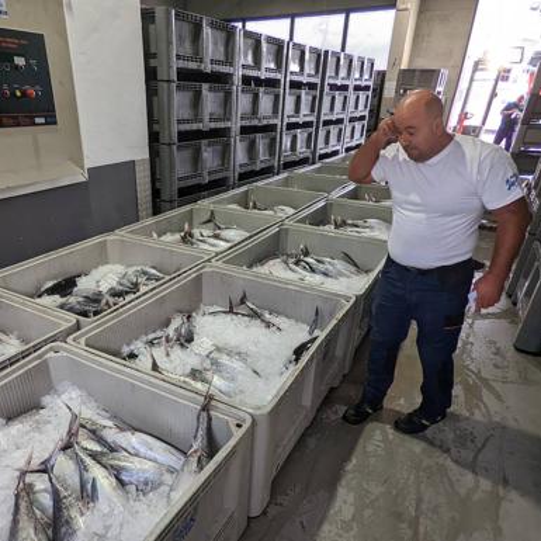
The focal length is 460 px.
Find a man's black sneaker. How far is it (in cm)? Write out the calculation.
Position in the image: (415, 422)
Edge pixels: (392, 426), (446, 416)
Size in pixels = √((446 - 392)² + (426 - 416)²) = 55 px
Real size ≈ 29.5 cm
Depth = focal length × real size / size in pixels = 460 × 29.5 / 55 = 246.7 cm
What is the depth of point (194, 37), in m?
3.579
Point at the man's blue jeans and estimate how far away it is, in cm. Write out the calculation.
Position in the image: (432, 329)
Edge pixels: (420, 413), (427, 271)
Size in pixels = √((427 - 420)² + (413 - 271)²) = 142 px
Real size ≈ 70.1 cm
Depth = focal length × real size / size in pixels = 460 × 70.1 / 142 = 227.1 cm
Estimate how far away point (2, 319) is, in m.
2.307
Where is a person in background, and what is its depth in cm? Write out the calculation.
Position in the image: (433, 248)
Edge pixels: (411, 433), (439, 99)
Size in pixels = √((439 - 411)² + (433 - 99)²) = 335 px
Real size ≈ 153.7 cm
Depth = focal length × real size / size in pixels = 460 × 153.7 / 335 = 211.1 cm
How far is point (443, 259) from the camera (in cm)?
208.5
